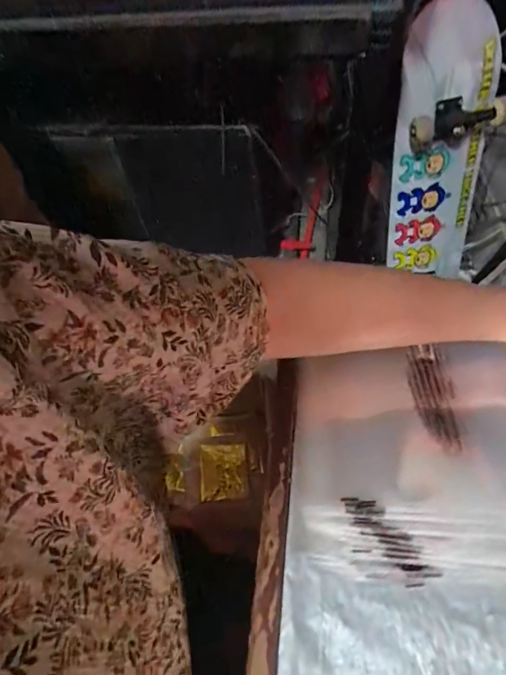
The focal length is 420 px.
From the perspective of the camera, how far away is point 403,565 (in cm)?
33.9

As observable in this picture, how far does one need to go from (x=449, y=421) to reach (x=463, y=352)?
7.5 cm

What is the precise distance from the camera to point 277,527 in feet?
1.169

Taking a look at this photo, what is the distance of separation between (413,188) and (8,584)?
1026 millimetres

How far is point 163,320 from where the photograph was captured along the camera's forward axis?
0.243 metres

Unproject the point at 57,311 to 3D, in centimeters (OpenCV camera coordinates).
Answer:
(-9.3, -1.2, 19.9)

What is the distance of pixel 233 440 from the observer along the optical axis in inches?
41.94

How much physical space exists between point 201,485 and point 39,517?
0.867m

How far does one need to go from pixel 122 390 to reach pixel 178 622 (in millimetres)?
170

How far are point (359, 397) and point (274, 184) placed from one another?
817mm

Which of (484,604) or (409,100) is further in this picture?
(409,100)

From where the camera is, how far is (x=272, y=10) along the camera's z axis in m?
0.624

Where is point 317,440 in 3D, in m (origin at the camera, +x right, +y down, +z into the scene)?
(0.080, 0.127, 0.520)

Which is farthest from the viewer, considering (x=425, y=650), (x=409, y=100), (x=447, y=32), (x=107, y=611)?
(x=409, y=100)

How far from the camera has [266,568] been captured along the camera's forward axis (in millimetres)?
343

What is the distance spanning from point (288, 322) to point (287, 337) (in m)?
0.014

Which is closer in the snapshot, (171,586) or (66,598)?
(66,598)

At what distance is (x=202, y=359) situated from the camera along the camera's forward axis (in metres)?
0.275

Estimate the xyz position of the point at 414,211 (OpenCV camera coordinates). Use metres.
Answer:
(0.385, -0.300, 1.000)

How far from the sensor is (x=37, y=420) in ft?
0.610

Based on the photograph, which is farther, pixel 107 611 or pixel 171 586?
pixel 171 586

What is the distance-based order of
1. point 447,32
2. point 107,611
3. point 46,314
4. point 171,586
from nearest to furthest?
point 46,314, point 107,611, point 171,586, point 447,32

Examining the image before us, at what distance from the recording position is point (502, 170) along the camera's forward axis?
4.314 feet
